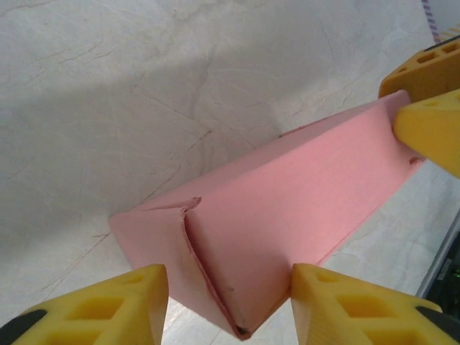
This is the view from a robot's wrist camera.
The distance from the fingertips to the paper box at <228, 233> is 2.1 cm.
